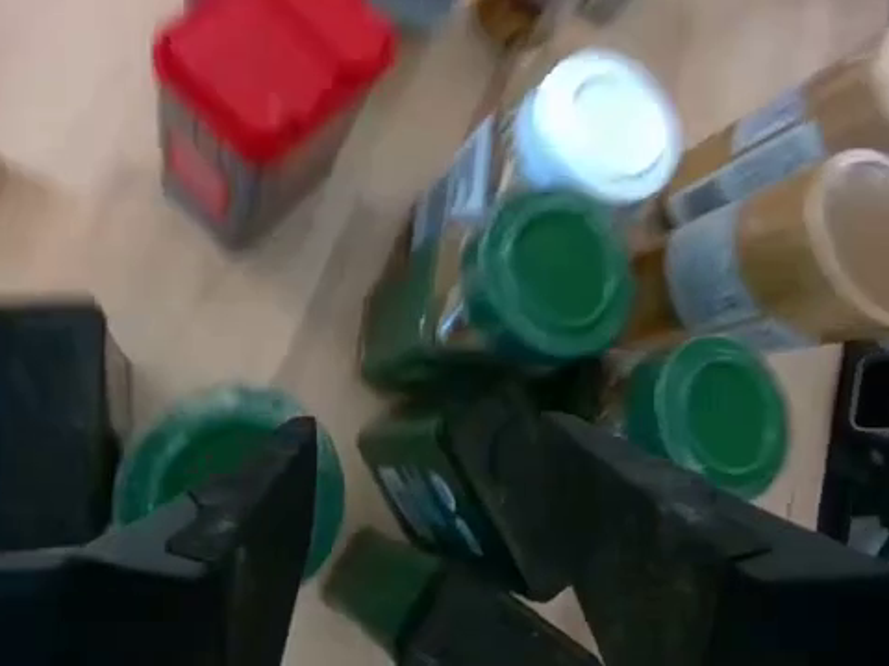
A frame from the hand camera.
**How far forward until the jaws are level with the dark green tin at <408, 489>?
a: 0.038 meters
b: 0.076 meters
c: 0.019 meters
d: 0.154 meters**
b

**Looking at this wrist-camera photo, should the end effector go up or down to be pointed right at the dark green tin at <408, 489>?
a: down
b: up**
a

